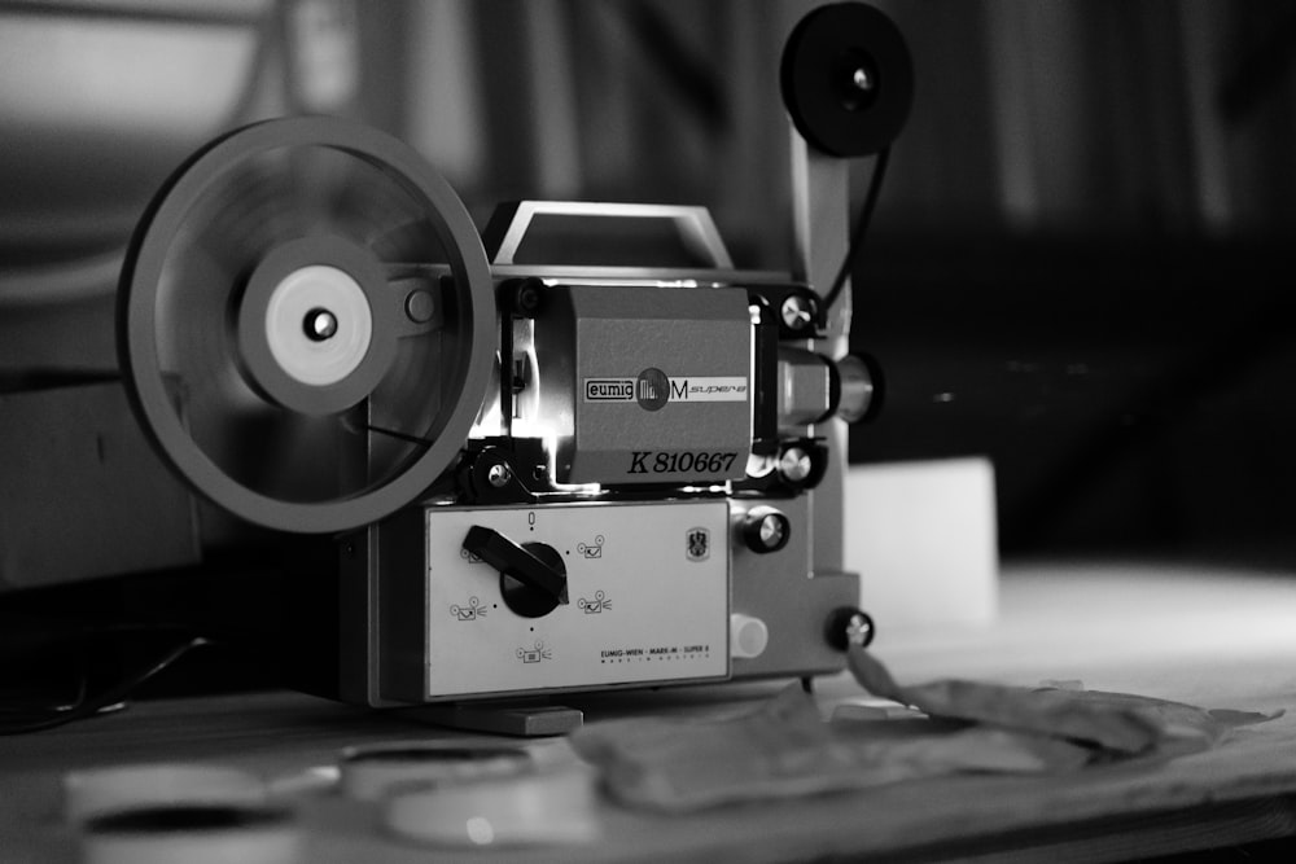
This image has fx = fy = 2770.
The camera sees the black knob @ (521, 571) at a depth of 1.20 m.
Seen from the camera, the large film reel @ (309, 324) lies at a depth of 1.15 m.
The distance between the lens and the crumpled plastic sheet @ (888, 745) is 1.10 m.
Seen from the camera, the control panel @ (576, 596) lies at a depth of 1.22 m.
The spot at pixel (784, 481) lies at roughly 1.30 m from the camera.
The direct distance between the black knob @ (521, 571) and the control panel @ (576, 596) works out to 0.04 m.
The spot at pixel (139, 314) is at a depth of 1.11 m.
